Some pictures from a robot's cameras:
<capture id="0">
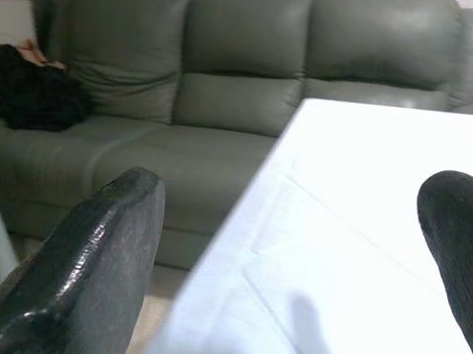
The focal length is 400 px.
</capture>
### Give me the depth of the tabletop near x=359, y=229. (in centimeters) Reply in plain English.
I'd estimate 31.3 cm.

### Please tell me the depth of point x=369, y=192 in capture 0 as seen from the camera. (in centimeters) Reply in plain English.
The camera is 37.5 cm from point x=369, y=192 in capture 0.

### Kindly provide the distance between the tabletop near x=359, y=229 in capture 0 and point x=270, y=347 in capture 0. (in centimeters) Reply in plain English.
I'd say 14.1 cm.

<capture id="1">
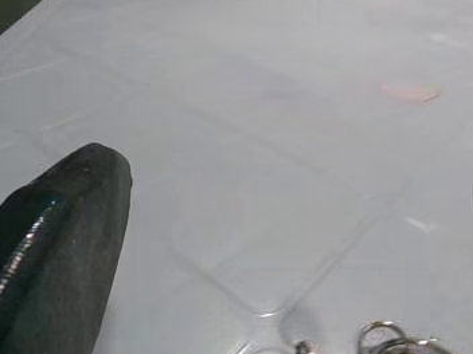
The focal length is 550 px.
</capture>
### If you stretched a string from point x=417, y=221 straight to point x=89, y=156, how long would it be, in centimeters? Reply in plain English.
Best guess: 23.1 cm.

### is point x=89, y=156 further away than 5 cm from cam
Yes.

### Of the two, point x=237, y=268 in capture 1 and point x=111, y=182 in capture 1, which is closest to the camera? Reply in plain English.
Point x=111, y=182 in capture 1, I think.

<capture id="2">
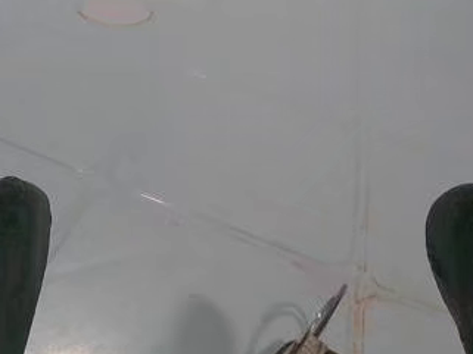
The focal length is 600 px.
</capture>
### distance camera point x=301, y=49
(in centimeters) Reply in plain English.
It's roughly 38.6 cm from the lens.

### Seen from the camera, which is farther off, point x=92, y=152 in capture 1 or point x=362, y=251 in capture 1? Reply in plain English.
Point x=362, y=251 in capture 1 sits farther back.

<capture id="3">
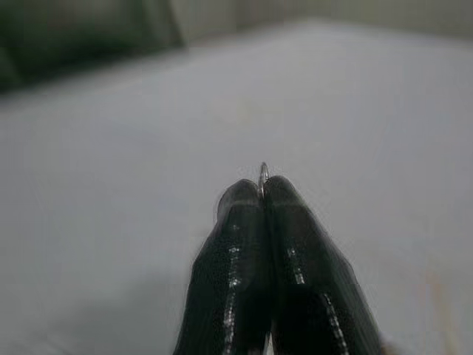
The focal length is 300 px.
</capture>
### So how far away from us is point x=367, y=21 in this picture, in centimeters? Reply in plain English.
About 87.3 cm.

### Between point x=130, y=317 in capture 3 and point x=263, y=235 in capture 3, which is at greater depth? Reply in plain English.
Point x=130, y=317 in capture 3 sits farther back.

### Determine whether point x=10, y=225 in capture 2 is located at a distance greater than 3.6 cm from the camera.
Yes.

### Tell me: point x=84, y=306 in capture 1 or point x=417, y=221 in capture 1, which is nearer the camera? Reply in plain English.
Point x=84, y=306 in capture 1, I think.

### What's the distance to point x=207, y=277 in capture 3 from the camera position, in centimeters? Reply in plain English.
I'd estimate 6.1 cm.

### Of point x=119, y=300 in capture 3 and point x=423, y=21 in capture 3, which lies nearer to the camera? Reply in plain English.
The nearer one is point x=119, y=300 in capture 3.

